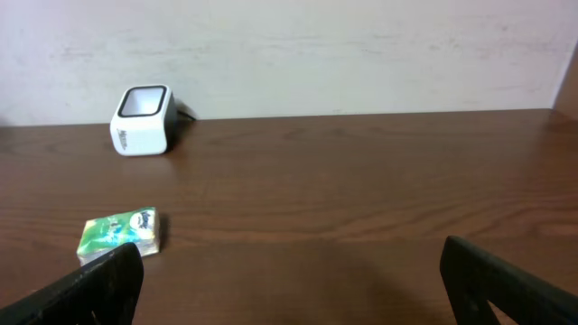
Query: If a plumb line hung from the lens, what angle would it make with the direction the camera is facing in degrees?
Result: 58
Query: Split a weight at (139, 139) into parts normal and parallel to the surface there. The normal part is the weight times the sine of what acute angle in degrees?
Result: 0
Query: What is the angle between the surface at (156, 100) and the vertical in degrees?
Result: 69
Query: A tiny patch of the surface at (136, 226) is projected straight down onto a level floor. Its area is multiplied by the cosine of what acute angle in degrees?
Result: 8
